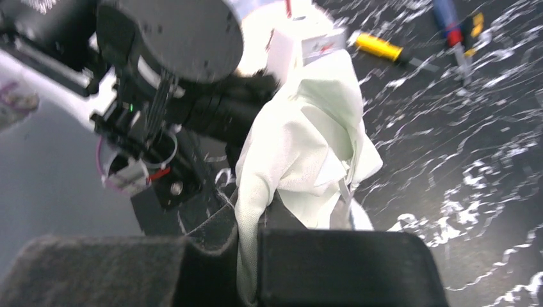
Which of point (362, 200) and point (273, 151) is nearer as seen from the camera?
point (273, 151)

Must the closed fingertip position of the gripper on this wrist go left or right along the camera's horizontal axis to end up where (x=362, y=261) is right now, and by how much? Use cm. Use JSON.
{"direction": "right", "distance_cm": 1.8}

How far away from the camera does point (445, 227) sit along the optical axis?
363mm

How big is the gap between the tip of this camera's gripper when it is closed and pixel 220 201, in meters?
0.29

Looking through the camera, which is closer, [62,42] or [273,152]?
[273,152]

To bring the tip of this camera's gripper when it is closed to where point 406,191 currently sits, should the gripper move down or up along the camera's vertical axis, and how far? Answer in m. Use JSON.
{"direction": "down", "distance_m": 0.032}

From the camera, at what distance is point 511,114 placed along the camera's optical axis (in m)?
0.41

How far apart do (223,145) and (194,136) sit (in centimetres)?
5.7

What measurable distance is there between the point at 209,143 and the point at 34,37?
31.5cm

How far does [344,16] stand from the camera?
1.798ft

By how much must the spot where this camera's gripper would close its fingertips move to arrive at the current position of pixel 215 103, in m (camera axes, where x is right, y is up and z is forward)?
(-0.037, 0.059, 0.069)

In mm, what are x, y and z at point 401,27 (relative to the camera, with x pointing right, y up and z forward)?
(244, 243, 517)

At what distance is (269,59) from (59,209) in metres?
0.45

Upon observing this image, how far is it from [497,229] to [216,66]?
0.41 m

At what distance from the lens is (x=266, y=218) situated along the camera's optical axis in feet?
0.30

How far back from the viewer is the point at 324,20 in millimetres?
216

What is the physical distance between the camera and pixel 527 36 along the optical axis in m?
0.47

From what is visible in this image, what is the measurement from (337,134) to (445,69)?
433 millimetres

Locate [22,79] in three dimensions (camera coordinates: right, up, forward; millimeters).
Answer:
(-274, 84, 301)

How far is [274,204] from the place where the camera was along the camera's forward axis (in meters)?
0.11

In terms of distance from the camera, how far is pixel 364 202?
0.39 metres

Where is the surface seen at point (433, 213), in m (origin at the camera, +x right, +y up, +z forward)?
(0.219, -0.077, 0.373)

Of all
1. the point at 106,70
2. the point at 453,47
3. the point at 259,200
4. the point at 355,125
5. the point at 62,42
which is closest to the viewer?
the point at 259,200

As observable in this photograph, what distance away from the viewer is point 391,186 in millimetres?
396

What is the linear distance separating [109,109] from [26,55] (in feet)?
0.54

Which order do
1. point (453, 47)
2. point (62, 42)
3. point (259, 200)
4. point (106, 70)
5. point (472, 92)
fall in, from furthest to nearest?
point (453, 47) > point (472, 92) > point (106, 70) > point (62, 42) > point (259, 200)

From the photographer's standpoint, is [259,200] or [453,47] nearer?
[259,200]
